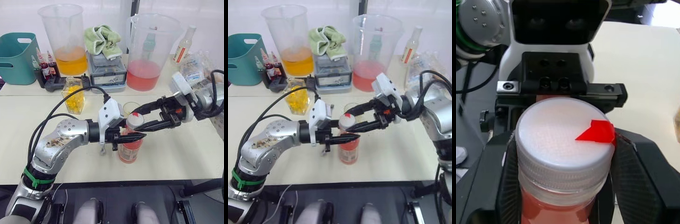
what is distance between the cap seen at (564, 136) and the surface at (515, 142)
1.8 centimetres
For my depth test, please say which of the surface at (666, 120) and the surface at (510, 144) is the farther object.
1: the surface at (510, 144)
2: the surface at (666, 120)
2
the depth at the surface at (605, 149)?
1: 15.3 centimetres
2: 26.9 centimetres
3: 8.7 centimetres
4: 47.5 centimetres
3
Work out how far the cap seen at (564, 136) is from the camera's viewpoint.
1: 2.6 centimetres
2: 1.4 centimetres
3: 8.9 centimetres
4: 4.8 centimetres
3
